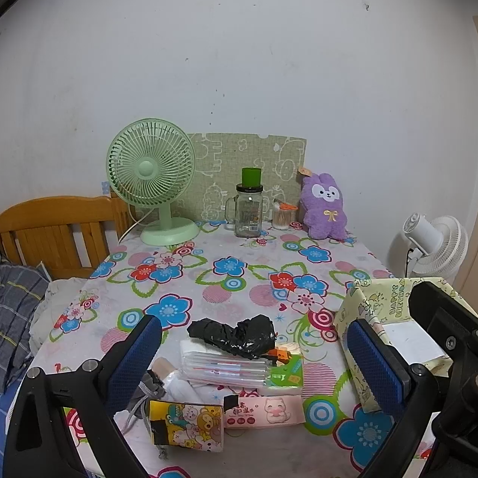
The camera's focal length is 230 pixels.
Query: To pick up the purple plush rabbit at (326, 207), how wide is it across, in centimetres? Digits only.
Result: 13.4
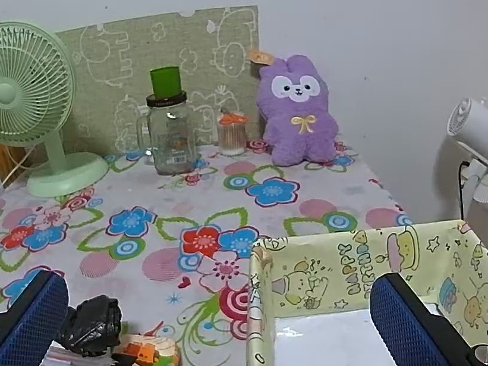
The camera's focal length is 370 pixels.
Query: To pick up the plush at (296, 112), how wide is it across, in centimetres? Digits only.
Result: 12.5
